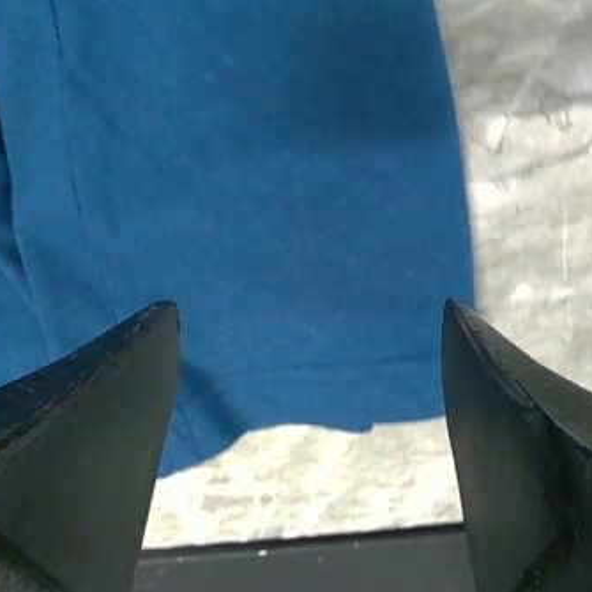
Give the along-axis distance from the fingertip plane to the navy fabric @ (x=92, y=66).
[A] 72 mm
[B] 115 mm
[A] 72 mm
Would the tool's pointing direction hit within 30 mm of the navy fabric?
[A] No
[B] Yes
[A] No
